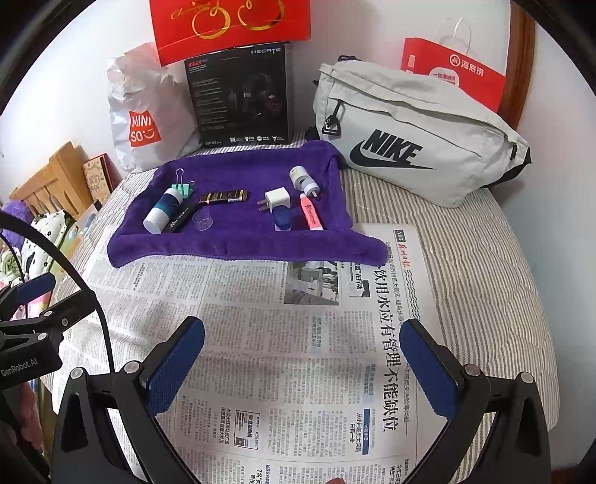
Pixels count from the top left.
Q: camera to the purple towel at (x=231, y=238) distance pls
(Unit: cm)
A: 25.9 cm
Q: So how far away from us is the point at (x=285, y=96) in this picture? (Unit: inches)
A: 14.8 in
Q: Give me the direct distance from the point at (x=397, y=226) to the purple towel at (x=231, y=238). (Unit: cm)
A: 22.2 cm
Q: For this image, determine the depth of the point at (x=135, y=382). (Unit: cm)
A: 5.3 cm
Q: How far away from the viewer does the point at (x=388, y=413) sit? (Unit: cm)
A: 17.0 cm
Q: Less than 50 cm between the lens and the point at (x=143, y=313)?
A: yes
